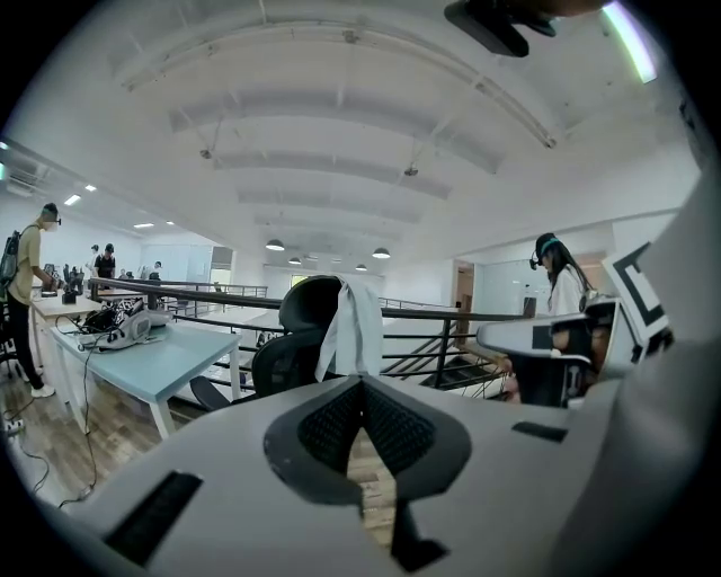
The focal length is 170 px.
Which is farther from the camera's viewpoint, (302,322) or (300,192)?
(300,192)

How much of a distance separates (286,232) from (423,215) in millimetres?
4968

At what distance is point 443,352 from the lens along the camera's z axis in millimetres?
1565

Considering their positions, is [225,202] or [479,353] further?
[225,202]

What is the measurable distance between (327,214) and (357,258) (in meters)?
2.927

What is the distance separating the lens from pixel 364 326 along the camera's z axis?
461mm

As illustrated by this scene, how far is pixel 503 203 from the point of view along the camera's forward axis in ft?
7.639

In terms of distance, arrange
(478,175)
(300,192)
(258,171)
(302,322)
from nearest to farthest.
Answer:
1. (302,322)
2. (478,175)
3. (258,171)
4. (300,192)

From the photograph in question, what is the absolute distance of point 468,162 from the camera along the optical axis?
8.399 ft

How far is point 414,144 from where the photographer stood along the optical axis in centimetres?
249.0

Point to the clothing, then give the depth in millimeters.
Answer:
[354,328], 457 millimeters

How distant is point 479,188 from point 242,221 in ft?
22.472

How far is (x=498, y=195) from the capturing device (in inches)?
94.99

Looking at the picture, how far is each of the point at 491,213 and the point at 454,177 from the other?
1.252 m

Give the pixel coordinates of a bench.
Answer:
[157, 354]

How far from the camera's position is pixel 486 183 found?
2660 millimetres

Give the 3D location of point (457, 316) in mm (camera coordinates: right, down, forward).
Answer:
(1073, 286, 1674)

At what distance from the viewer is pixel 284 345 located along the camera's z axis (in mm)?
379

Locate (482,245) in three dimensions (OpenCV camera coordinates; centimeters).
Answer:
(241.3, -86.9, 282.4)

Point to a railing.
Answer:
[451, 318]

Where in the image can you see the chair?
[282,358]
